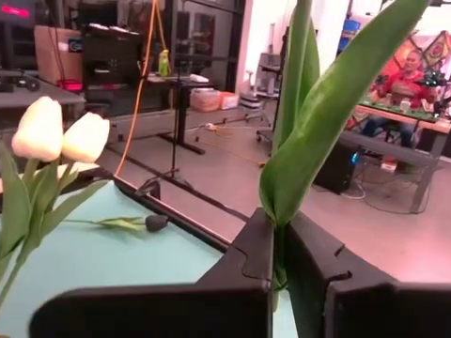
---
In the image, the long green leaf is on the right.
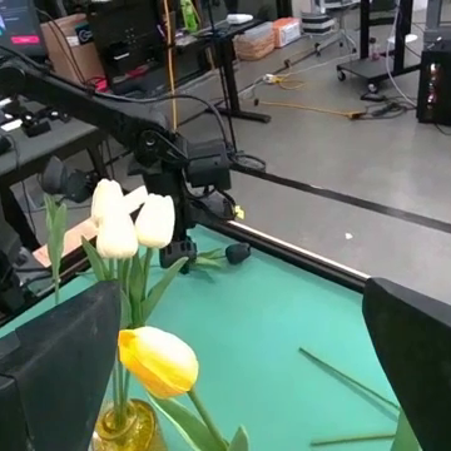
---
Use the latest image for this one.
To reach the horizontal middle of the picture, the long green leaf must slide right.
